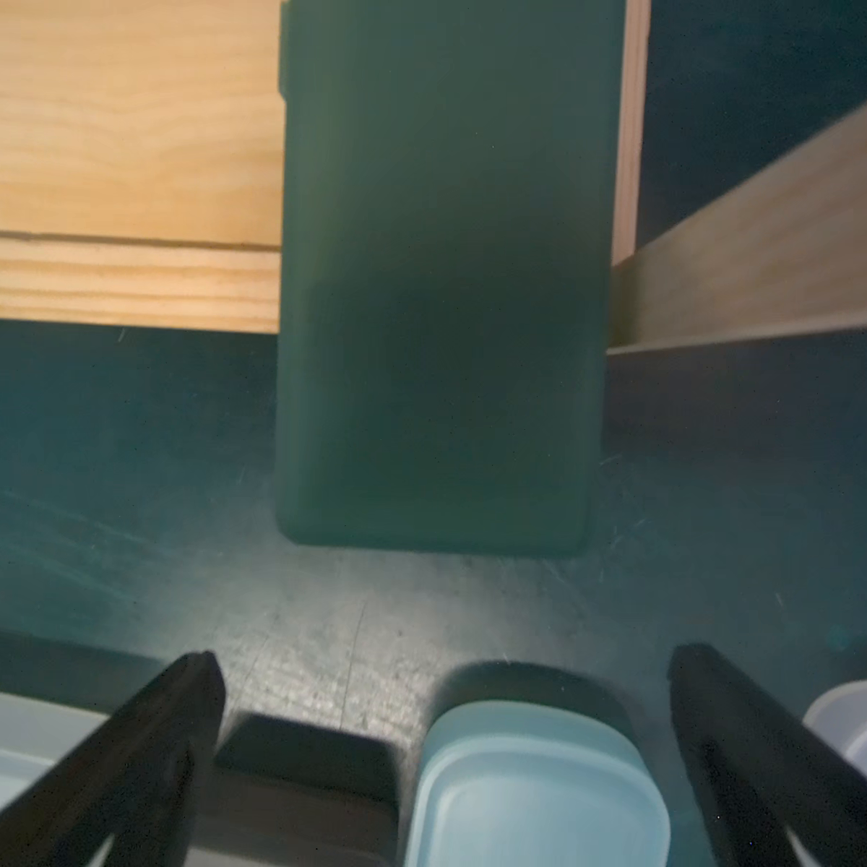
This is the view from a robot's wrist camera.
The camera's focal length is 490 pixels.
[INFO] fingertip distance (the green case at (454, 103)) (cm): 11.0
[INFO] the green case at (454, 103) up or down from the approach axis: up
